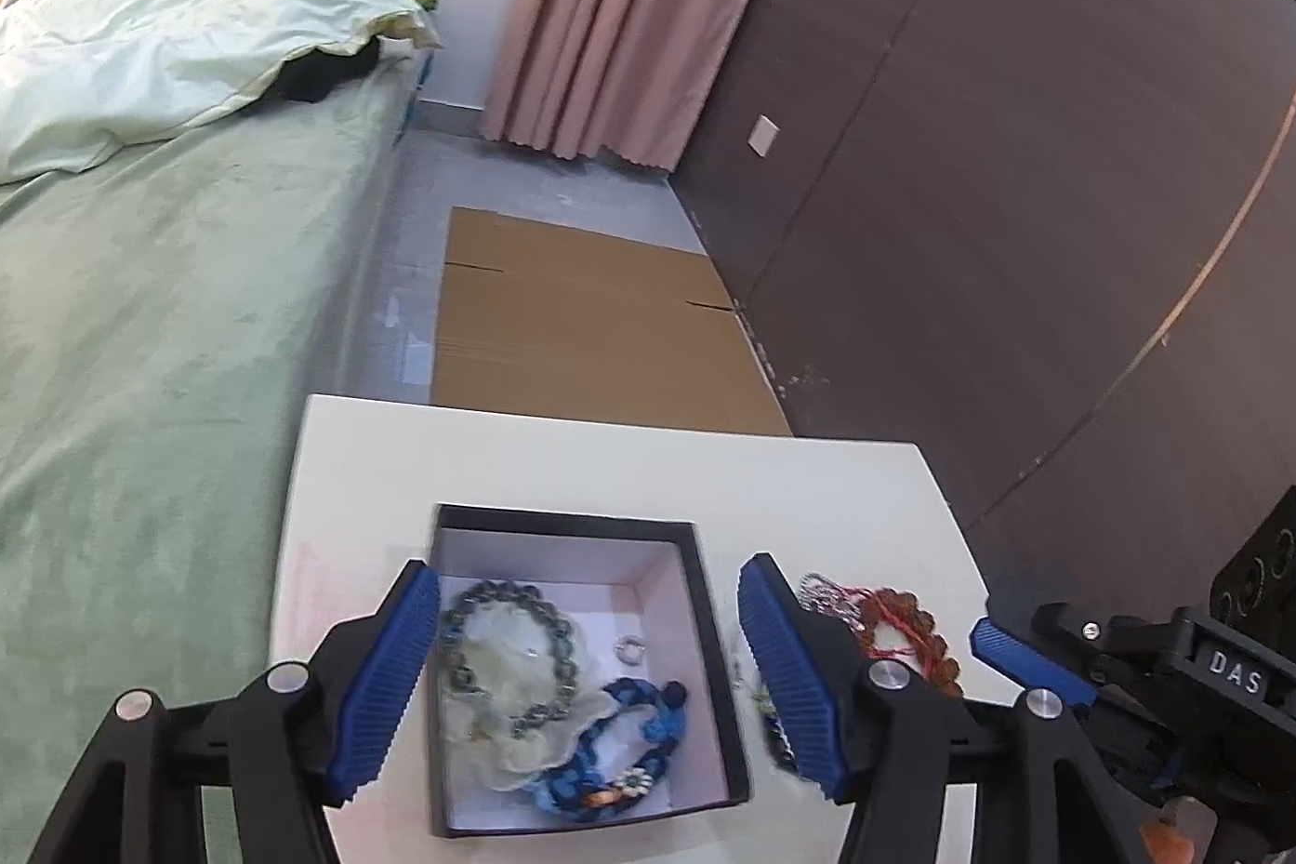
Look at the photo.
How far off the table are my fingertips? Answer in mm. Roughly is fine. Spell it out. One hundred twenty-four millimetres.
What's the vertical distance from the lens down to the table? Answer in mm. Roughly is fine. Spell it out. Two hundred thirty-nine millimetres.
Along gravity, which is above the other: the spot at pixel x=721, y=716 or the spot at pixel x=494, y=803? The spot at pixel x=721, y=716.
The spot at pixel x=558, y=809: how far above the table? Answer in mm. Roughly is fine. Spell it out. Twenty-three millimetres.
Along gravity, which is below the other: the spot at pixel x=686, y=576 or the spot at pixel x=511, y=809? The spot at pixel x=511, y=809.
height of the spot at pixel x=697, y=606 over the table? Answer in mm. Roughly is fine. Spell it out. Fifty-one millimetres.
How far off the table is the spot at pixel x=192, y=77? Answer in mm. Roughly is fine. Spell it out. Fifty millimetres.
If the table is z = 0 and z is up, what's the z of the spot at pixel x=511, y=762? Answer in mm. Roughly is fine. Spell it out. Twenty-six millimetres.
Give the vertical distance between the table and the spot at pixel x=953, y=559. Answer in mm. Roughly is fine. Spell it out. Zero millimetres.
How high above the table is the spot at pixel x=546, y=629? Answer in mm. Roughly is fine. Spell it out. Zero millimetres.
